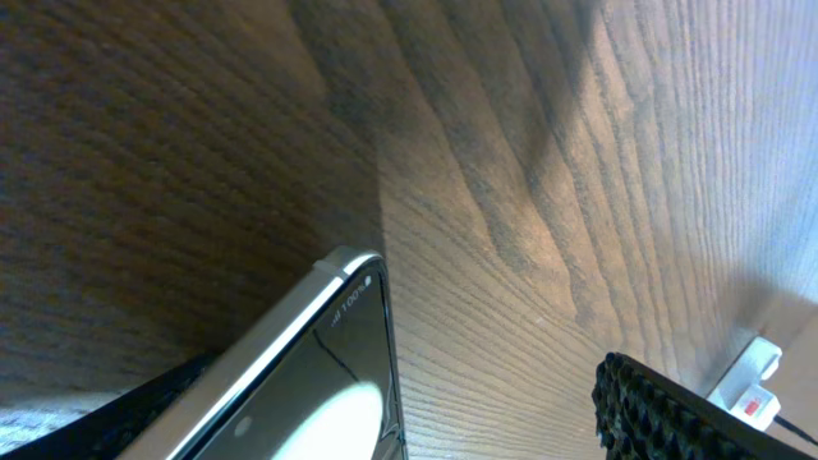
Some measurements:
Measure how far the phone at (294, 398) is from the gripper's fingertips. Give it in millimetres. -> 25
